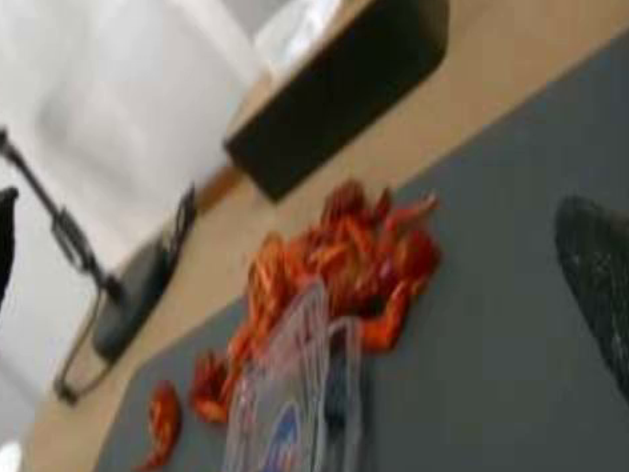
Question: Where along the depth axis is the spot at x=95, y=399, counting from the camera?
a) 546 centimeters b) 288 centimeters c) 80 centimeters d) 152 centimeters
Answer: c) 80 centimeters

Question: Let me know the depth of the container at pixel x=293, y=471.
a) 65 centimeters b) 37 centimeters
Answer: b) 37 centimeters

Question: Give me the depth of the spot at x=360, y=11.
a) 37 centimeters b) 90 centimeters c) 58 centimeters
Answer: c) 58 centimeters

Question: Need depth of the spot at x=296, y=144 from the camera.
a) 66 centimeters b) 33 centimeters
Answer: a) 66 centimeters

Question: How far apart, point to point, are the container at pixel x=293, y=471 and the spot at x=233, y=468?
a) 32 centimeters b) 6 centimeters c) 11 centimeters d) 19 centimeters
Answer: b) 6 centimeters

